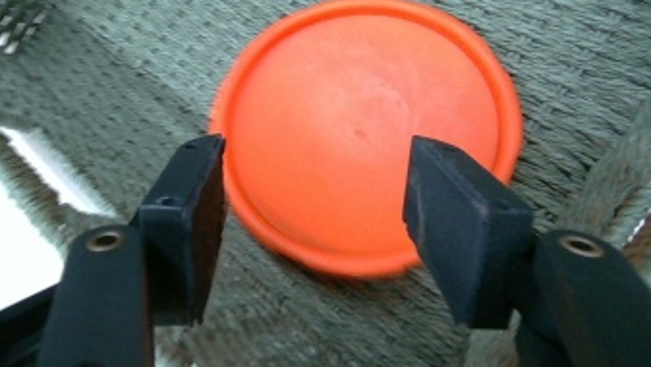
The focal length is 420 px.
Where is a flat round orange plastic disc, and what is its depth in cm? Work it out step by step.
Position in the image: (366, 130)
Edges: (248, 229), (473, 29)
Apparent span = √((473 − 248)² + (229 − 29)²) = 301 px
Physical span ≈ 15.1 cm
Depth = focal length × physical span ÷ apparent span = 420 × 15.1 ÷ 301 = 21.1 cm
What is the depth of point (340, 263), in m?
0.20
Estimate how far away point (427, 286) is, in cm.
20.0
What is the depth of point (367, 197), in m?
0.21
